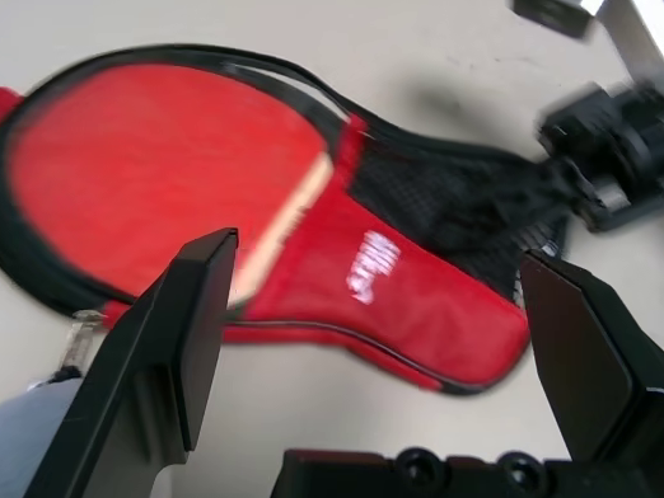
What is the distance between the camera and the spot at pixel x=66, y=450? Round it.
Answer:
6 centimetres
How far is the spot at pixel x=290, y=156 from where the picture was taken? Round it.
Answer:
28 centimetres
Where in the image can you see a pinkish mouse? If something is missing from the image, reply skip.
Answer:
skip
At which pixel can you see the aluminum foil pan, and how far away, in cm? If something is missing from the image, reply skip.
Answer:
skip
